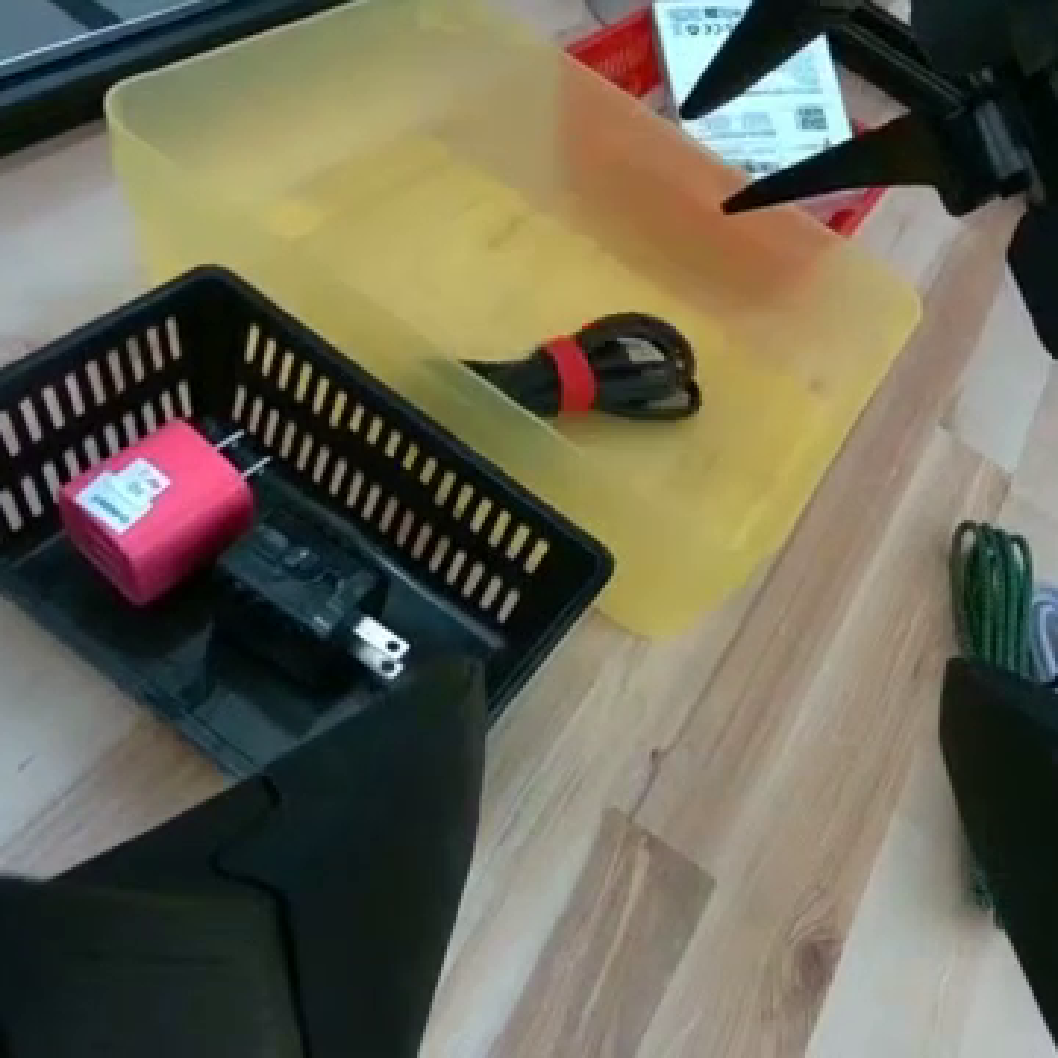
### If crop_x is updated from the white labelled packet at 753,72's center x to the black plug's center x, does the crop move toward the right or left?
left

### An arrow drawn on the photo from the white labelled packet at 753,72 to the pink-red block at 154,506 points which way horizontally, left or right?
left

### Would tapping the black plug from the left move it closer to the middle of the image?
yes

